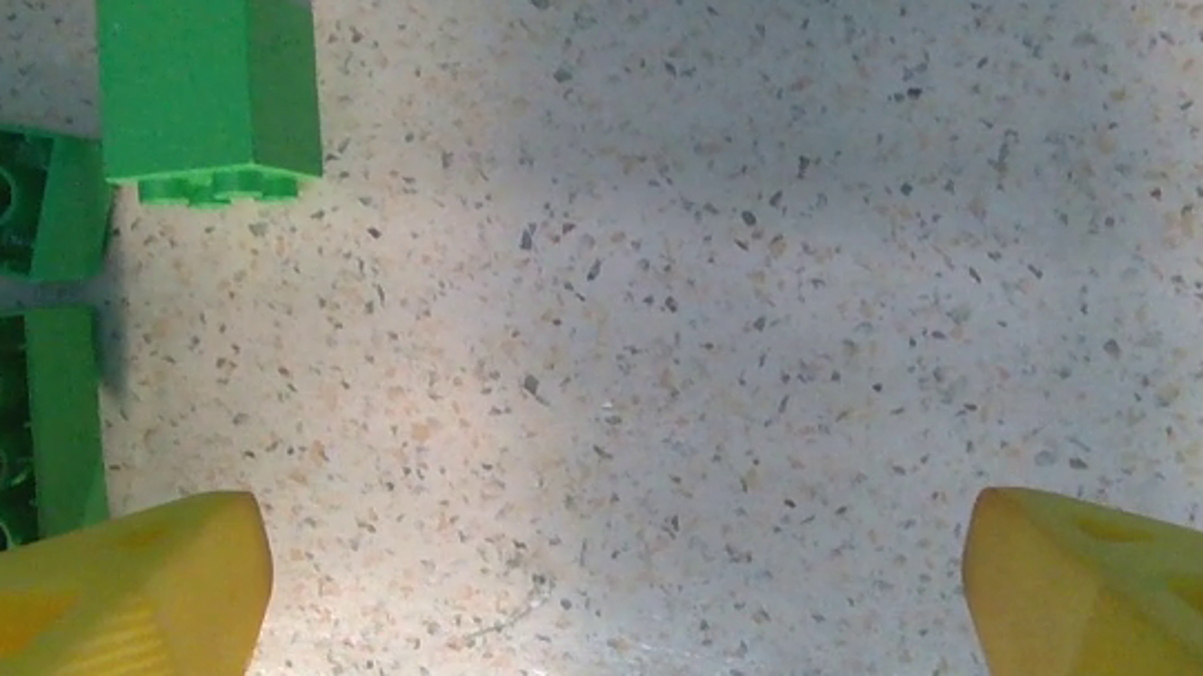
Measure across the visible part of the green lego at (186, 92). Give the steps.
Actual span ≈ 4.2 cm
Edge pixels: (102, 98), (315, 83)
Span in pixels = √((315 − 102)² + (98 − 83)²) = 214 px
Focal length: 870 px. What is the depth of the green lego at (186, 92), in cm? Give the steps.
Distance = focal length × actual span ÷ span in pixels = 870 × 4.2 ÷ 214 = 17.1 cm
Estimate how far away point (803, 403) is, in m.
0.182
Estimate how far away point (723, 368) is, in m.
0.185
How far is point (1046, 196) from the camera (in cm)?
17.9
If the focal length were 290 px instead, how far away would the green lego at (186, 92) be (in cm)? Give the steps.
Distance = focal length × actual span ÷ span in pixels = 290 × 4.2 ÷ 214 = 5.7 cm
